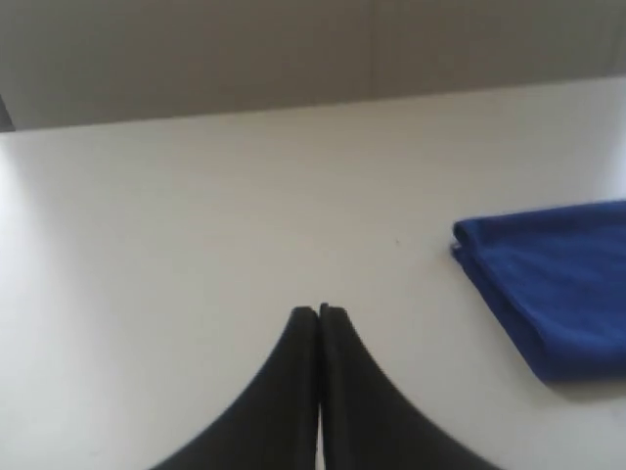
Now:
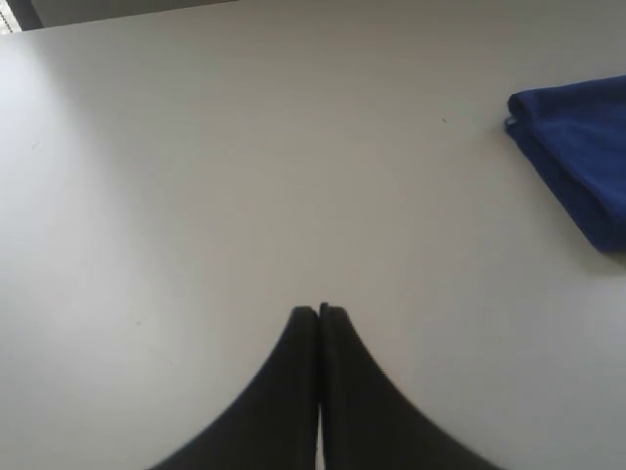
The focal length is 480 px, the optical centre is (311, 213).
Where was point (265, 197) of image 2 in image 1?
[222, 316]
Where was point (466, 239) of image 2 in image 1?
[417, 366]
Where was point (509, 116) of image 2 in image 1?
[454, 241]
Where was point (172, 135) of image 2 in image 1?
[132, 248]
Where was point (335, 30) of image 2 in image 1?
[296, 149]
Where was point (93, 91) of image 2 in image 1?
[56, 199]
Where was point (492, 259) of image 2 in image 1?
[443, 389]
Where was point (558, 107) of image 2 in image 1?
[498, 235]
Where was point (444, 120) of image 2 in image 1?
[396, 242]
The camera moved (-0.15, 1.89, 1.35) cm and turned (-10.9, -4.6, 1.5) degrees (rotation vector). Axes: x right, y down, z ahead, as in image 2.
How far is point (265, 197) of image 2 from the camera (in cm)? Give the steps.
Same point in image 1: (222, 316)
Lens distortion: small
Without the rotation = (222, 316) rotated by (10.9, 4.6, -1.5) degrees = (264, 224)
Disparity in y = 224 - 197 = 27 px
Pixels from centre = 224 - 213 = 11 px
Depth = (focal length * move down - pixels from centre * move ahead) / disparity = (480 * 1.89 - 11 * 1.35) / 27 = (907.2 - 14.85) / 27 = 892.35 / 27 = 33.1 cm
